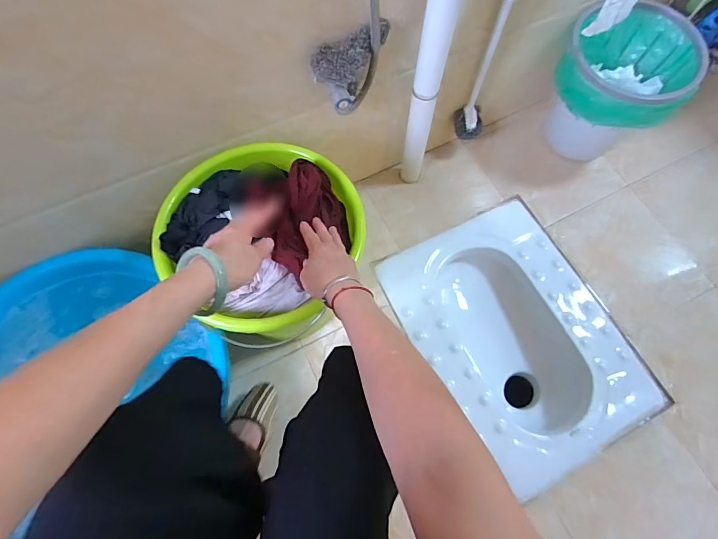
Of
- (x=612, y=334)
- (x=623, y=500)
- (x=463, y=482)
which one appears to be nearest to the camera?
(x=463, y=482)

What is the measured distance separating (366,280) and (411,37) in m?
0.487

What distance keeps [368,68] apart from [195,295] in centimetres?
49.8

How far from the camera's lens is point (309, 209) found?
23.36 inches

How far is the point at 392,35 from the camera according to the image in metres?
0.636

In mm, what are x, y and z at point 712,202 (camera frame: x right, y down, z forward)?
(908, -172, 1000)

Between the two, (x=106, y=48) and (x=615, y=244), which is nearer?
(x=106, y=48)

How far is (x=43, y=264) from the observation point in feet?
2.433

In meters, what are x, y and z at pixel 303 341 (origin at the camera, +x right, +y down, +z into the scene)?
(-0.117, 0.151, 0.837)

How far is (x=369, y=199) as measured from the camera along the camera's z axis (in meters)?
0.985

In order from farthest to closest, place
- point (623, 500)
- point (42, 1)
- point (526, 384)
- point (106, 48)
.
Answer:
point (526, 384) → point (623, 500) → point (106, 48) → point (42, 1)

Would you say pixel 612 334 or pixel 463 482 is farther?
pixel 612 334

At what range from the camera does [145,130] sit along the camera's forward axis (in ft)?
2.016

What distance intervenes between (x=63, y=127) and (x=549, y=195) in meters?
0.963

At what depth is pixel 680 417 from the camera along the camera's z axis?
779mm

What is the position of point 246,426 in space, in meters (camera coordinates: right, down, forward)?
(-0.198, 0.278, 0.709)

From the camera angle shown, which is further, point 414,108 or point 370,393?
point 414,108

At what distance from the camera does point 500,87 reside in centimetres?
90.7

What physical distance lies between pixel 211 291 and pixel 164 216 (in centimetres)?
32.0

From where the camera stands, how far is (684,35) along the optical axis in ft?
2.560

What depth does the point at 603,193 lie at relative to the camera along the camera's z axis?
38.47 inches

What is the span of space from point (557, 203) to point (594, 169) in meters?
0.183

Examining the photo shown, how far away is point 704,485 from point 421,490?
2.615 feet
